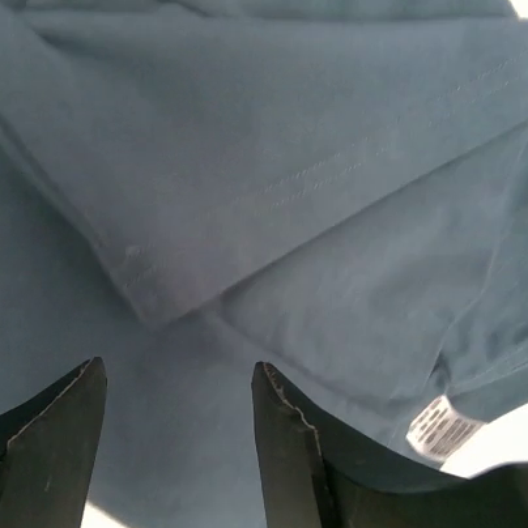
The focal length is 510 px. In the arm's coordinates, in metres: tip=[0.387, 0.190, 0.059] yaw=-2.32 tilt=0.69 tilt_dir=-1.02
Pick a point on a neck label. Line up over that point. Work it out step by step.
Neck label: at (438, 426)
Spot straight below the gripper: (164, 350)
Offset right in the picture ≈ 0.117 m
Offset up in the picture ≈ -0.042 m
Picture right, in the arm's axes = (cos(yaw), sin(yaw)) = (cos(-2.32), sin(-2.32)) = (-0.681, -0.732)
Picture up, in the arm's axes = (-sin(yaw), cos(yaw)) = (0.732, -0.681)
Move = offset right × picture right + offset up × picture up = 0.117 × (-0.681, -0.732) + (-0.042) × (0.732, -0.681) = (-0.110, -0.057) m
New position = tip + move = (0.387, 0.190) + (-0.110, -0.057) = (0.277, 0.133) m
Distance to move = √((-0.110)² + (-0.057)²) = 0.124 m
Lined up before moving (within 0.02 m)? 0.124 ≥ 0.02, so no
